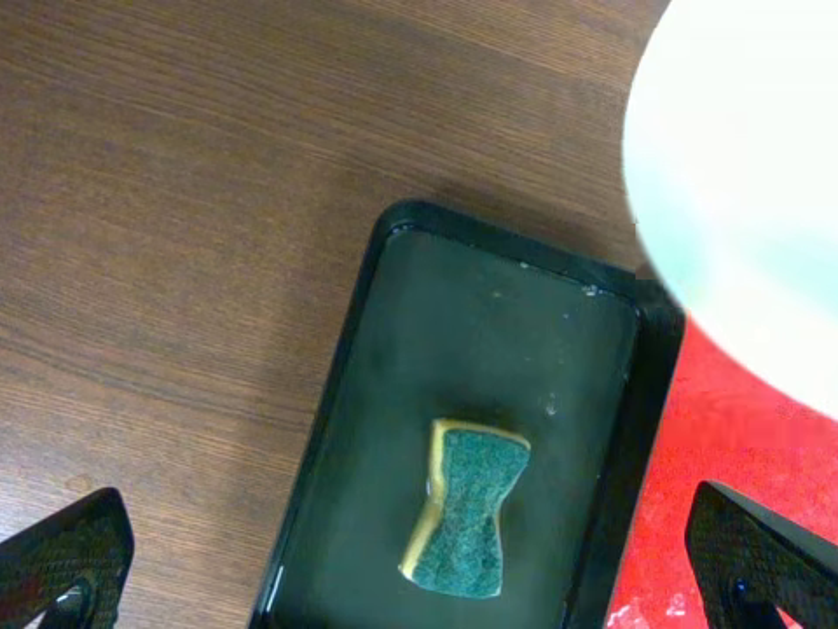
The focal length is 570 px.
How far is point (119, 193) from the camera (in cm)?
33.3
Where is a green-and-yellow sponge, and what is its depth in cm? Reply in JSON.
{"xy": [467, 507], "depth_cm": 31.5}
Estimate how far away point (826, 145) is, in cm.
16.0
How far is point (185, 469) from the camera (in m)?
0.33
